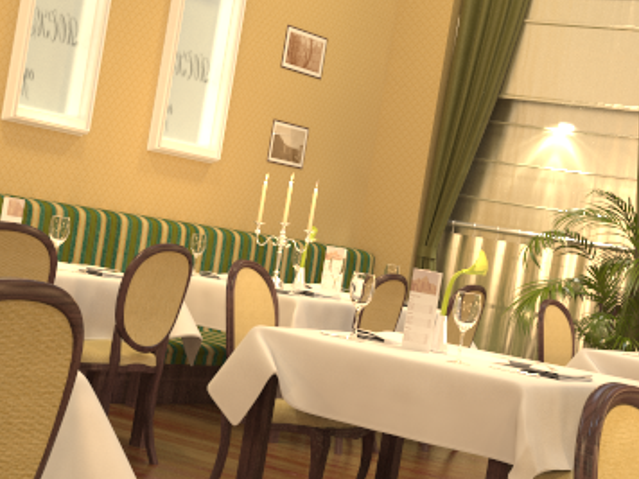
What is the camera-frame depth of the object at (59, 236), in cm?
684.7
